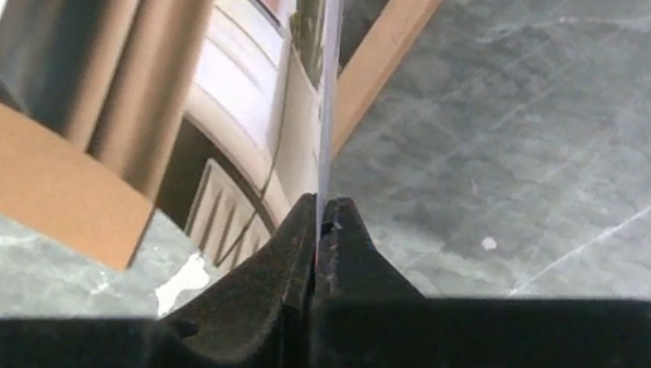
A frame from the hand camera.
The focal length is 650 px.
Estimate the camera's range to point (x=129, y=364).
About 1.3 in.
Estimate the camera's range to point (x=162, y=286).
About 13.1 in.
Estimate the camera's range to point (x=418, y=92).
About 11.7 in.
Estimate the camera's range to point (x=464, y=181).
About 12.1 in.
Estimate the camera's range to point (x=428, y=126).
About 11.9 in.
Estimate the camera's range to point (x=530, y=26).
About 11.2 in.
